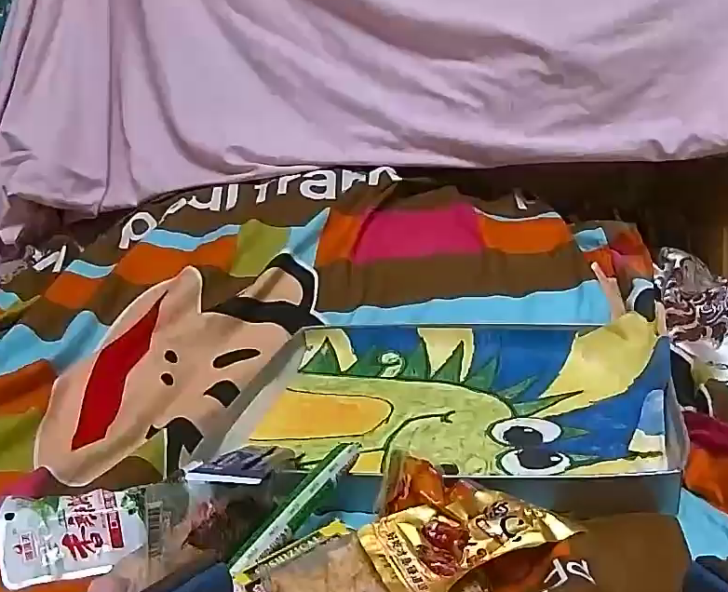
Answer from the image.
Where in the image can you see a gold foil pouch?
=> x=450, y=541
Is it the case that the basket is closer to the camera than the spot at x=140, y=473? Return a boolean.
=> not visible
